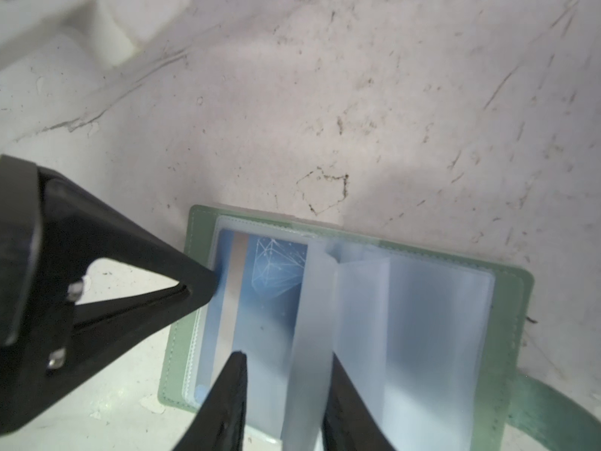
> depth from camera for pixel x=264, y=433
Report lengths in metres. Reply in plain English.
Close to 0.135 m.
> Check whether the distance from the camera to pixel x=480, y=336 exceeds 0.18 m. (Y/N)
N
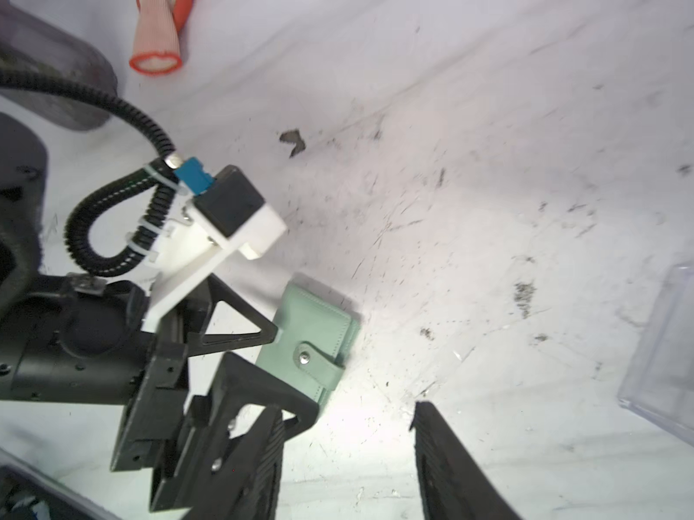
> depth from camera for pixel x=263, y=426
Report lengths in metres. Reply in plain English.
Close to 0.084 m.
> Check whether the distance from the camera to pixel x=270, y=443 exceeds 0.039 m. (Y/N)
Y
